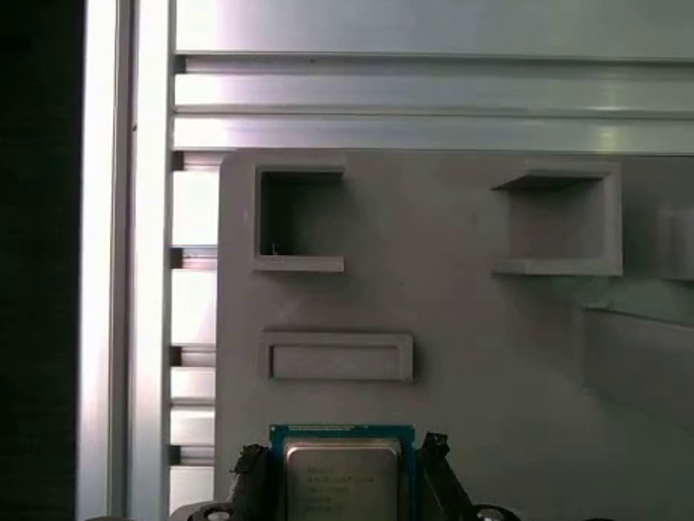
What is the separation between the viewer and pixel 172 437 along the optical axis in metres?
0.245

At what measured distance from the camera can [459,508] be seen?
0.122 m

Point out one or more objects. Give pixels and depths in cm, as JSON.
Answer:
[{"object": "grey moulded fixture", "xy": [504, 366], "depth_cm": 24.6}]

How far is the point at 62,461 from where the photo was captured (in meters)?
1.073

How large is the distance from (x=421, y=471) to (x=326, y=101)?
0.157 metres

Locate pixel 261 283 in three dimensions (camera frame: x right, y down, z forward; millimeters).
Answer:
(-34, 9, 239)

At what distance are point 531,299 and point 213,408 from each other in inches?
5.37

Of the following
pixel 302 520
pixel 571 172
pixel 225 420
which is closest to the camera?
pixel 302 520

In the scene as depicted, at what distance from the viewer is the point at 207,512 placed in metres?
0.116

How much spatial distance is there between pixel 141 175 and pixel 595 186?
6.87 inches

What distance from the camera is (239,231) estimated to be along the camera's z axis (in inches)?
9.40

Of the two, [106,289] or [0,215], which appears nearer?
[106,289]

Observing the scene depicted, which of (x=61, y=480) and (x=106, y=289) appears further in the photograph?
(x=61, y=480)

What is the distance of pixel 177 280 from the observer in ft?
0.802

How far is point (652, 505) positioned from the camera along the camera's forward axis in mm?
251

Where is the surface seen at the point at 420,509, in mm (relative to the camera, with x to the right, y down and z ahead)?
(17, 58, 144)

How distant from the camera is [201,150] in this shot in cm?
24.4

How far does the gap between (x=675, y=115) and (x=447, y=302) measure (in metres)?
0.126
